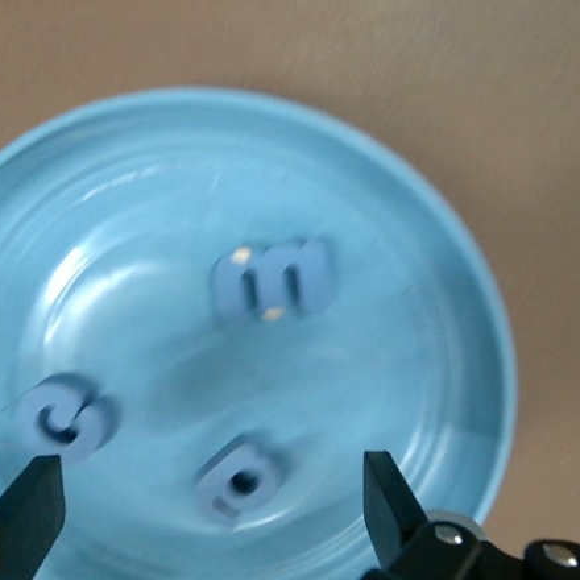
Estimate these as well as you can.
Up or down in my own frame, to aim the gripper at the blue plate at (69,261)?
up
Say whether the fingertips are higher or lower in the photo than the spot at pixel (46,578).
higher
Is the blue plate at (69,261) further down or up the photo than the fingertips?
up
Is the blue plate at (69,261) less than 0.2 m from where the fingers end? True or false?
true
